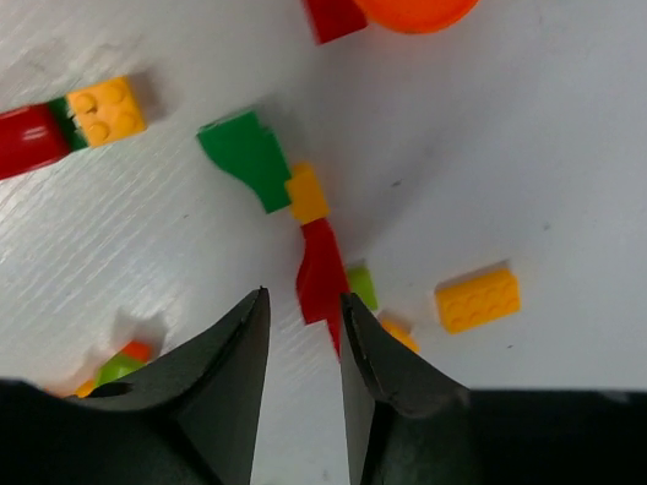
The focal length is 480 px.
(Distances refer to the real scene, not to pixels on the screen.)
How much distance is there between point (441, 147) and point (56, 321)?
5.97 inches

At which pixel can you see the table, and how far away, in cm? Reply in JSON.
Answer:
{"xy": [43, 61], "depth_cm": 14.1}

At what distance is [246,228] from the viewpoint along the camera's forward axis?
171 millimetres

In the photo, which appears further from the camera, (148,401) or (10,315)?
(10,315)

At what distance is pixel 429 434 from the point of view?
0.039 meters

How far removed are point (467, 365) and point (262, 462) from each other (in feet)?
0.327

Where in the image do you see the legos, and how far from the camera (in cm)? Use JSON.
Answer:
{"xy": [477, 298], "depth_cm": 18.8}

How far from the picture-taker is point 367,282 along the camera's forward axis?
181 millimetres

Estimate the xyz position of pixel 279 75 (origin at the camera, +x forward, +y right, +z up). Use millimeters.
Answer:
(155, -14, 54)

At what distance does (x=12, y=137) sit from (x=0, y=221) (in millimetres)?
43

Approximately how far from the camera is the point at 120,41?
0.143m

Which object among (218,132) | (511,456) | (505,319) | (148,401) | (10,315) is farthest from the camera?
(505,319)

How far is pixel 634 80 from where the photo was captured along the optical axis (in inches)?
7.00

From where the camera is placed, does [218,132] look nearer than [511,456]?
No

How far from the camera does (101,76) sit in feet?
0.476

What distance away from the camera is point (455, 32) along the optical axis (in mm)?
160

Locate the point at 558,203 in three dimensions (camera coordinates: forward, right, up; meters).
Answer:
(0.191, 0.094, 0.015)

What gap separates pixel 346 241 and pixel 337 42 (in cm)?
6.9

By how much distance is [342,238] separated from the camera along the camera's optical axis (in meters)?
0.179
